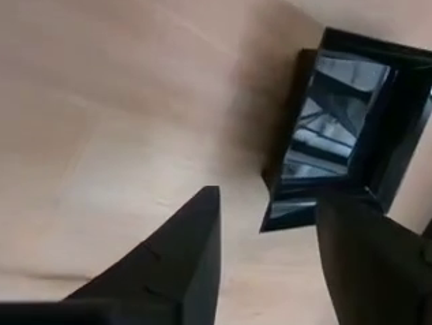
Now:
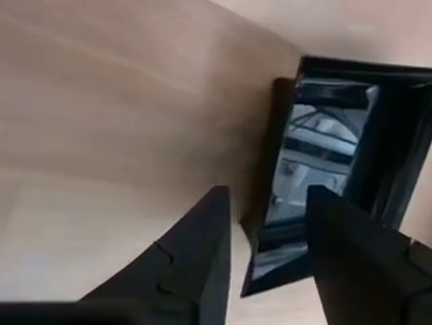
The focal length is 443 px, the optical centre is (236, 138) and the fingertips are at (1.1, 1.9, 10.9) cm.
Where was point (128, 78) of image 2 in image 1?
[180, 34]
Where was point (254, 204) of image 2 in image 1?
[273, 159]
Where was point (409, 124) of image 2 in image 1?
[409, 104]
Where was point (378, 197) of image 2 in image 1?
[377, 170]
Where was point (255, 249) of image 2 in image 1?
[273, 196]
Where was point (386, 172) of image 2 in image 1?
[386, 148]
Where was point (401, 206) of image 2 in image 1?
[396, 181]
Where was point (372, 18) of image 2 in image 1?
[385, 6]
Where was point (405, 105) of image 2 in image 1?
[407, 85]
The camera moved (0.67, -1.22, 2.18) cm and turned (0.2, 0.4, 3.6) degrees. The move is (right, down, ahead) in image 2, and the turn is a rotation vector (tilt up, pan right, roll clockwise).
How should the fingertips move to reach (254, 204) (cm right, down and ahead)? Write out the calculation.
Match in image 1: (273, 159)
Lens distortion: small
Without the rotation = (273, 159) rotated by (-0.2, -0.4, -3.6) degrees = (271, 158)
Shift in y = 158 - 204 = -46 px
Pixels from centre = 158 - 138 = 20 px
Depth = (focal length * move down - pixels from centre * move ahead) / shift = (443 * (-1.22) - 20 * 2.18) / (-46) = (-540.46 - 43.6) / (-46) = -584.06 / (-46) = 12.7 cm
Right of the camera = (x - centre x) * depth / focal length = (254 - 236) * 12.7 / 443 = 0.5 cm
Down from the camera = (y - centre y) * depth / focal length = (204 - 138) * 12.7 / 443 = 1.9 cm
Offset = (right, down, depth) - fingertips = (0.5, 1.9, 12.7) - (1.1, 1.9, 10.9) = (-0.6, 0.0, 1.8) cm
Between the fingers? no
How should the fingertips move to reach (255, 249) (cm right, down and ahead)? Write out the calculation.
Match in image 1: (273, 196)
Lens distortion: small
Without the rotation = (273, 196) rotated by (-0.2, -0.4, -3.6) degrees = (274, 195)
Shift in y = 195 - 249 = -54 px
Pixels from centre = 195 - 138 = 57 px
Depth = (focal length * move down - pixels from centre * move ahead) / shift = (443 * (-1.22) - 57 * 2.18) / (-54) = (-540.46 - 124.26) / (-54) = -664.72 / (-54) = 12.3 cm
Right of the camera = (x - centre x) * depth / focal length = (255 - 236) * 12.3 / 443 = 0.5 cm
Down from the camera = (y - centre y) * depth / focal length = (249 - 138) * 12.3 / 443 = 3.1 cm
Offset = (right, down, depth) - fingertips = (0.5, 3.1, 12.3) - (1.1, 1.9, 10.9) = (-0.6, 1.2, 1.4) cm
Between the fingers? maybe
